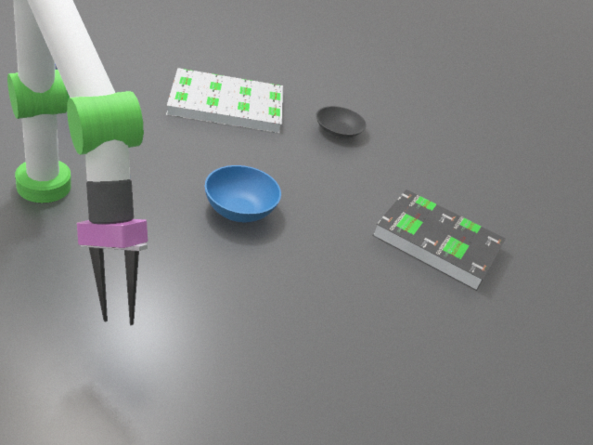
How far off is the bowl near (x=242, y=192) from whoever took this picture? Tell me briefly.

That's 120 centimeters.

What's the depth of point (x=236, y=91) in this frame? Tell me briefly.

Roughly 144 centimeters.

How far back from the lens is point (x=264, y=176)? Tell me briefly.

119 centimeters from the camera.

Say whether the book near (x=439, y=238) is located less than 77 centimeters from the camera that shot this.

nope

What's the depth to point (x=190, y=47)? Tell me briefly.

160 centimeters from the camera.

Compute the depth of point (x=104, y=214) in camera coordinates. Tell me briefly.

It's about 78 centimeters away.

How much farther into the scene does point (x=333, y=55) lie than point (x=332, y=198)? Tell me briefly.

It's 47 centimeters deeper.

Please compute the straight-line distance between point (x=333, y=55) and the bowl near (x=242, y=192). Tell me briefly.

Approximately 68 centimeters.

